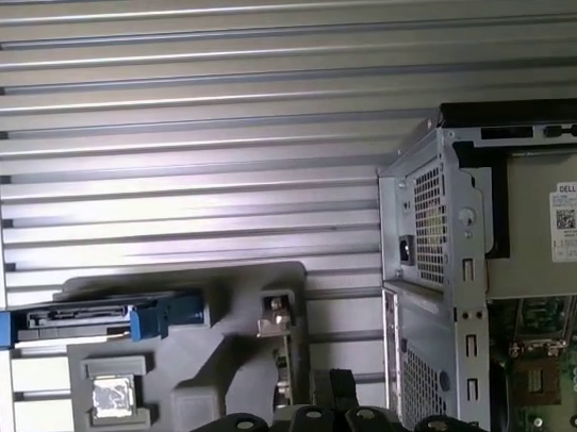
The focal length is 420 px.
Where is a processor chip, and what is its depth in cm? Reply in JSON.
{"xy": [112, 391], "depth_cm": 36.4}
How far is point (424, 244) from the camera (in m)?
0.30
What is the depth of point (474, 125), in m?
0.21
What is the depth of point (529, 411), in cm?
36.9
